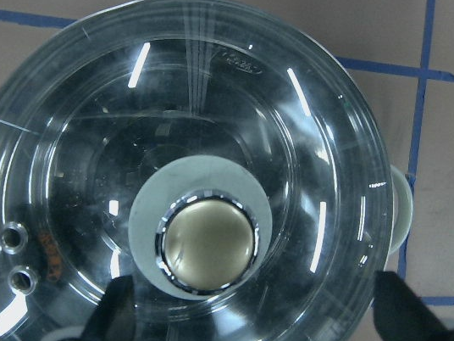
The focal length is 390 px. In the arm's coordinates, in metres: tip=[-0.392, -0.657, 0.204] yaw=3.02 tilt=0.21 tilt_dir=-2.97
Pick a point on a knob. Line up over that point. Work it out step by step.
Knob: pixel (207, 243)
Spot straight below the gripper: (247, 277)
Offset right in the picture ≈ -0.017 m
Offset up in the picture ≈ 0.016 m
Picture right, in the arm's axes = (cos(yaw), sin(yaw)) = (cos(3.02), sin(3.02)) = (-0.993, 0.121)
Picture up, in the arm's axes = (-sin(yaw), cos(yaw)) = (-0.121, -0.993)
Move = offset right × picture right + offset up × picture up = -0.017 × (-0.993, 0.121) + 0.016 × (-0.121, -0.993) = (0.015, -0.018) m
New position = tip + move = (-0.392, -0.657) + (0.015, -0.018) = (-0.377, -0.675) m
Distance to move = √(0.015² + (-0.018)²) = 0.023 m
Lined up before the move (within 0.02 m)? 0.023 ≥ 0.02, so no
